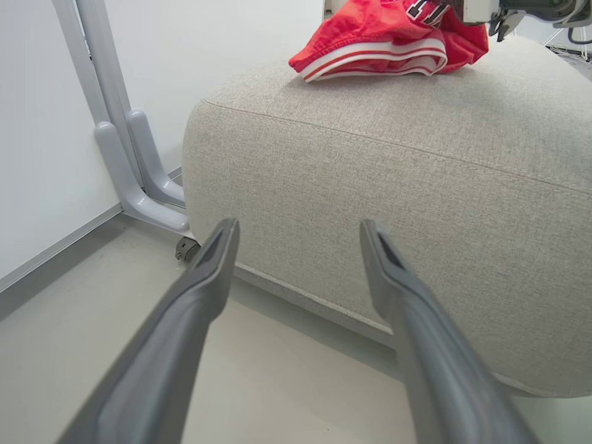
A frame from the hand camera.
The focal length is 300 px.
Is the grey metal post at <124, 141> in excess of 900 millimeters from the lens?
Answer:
No
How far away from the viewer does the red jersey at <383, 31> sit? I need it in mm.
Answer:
I'd estimate 271 millimeters.
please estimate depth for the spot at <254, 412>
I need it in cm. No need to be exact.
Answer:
37 centimeters, roughly.
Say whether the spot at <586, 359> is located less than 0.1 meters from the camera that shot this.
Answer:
No
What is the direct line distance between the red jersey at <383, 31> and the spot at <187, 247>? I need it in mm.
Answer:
It's about 428 millimeters.
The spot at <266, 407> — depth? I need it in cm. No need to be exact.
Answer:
Depth: 37 centimeters.
